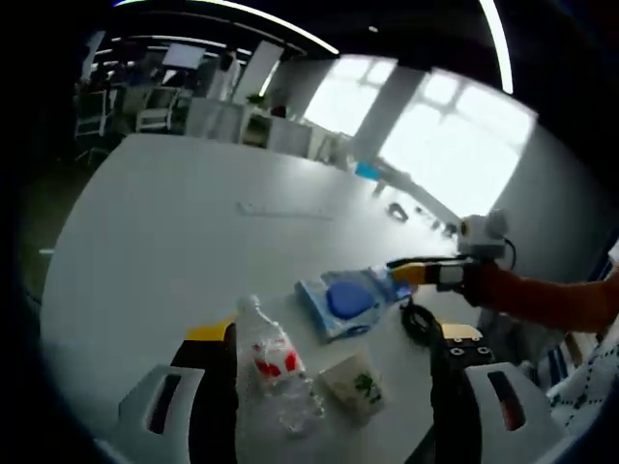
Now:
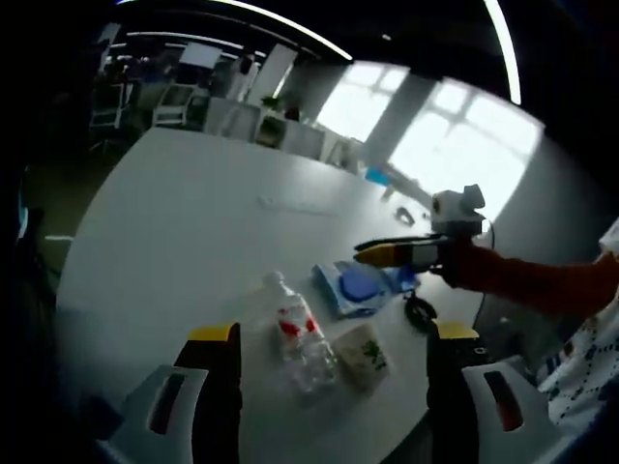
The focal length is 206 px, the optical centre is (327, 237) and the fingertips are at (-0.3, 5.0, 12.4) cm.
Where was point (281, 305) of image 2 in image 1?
[257, 340]
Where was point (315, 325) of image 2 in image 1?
[297, 360]
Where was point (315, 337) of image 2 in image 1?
[297, 375]
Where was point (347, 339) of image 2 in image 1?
[337, 372]
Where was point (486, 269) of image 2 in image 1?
[506, 289]
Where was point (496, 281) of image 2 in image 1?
[513, 301]
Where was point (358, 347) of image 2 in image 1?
[349, 381]
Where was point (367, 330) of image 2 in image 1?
[358, 359]
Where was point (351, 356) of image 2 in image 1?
[342, 390]
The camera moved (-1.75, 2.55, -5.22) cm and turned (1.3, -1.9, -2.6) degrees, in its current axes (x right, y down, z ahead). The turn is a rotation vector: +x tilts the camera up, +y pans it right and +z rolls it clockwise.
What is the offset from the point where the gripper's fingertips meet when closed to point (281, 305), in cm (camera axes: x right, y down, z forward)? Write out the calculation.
Same point in image 1: (257, 340)
Lens distortion: too large to triangulate
Estimated depth ≈ 24.4 cm
Right of the camera ≈ -5.8 cm
Down from the camera ≈ 8.6 cm
Offset = (right, down, depth) - fingertips = (-5.8, 8.6, 24.4) - (-0.3, 5.0, 12.4) = (-5.5, 3.6, 12.0) cm
If I closed now, would that point be between the fingertips? no
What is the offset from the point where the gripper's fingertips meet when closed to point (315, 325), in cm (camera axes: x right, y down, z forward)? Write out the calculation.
Same point in image 1: (297, 360)
Lens distortion: too large to triangulate
Estimated depth ≈ 24.1 cm
Right of the camera ≈ -1.6 cm
Down from the camera ≈ 10.9 cm
Offset = (right, down, depth) - fingertips = (-1.6, 10.9, 24.1) - (-0.3, 5.0, 12.4) = (-1.3, 5.9, 11.7) cm
If I closed now, would that point be between the fingertips? no
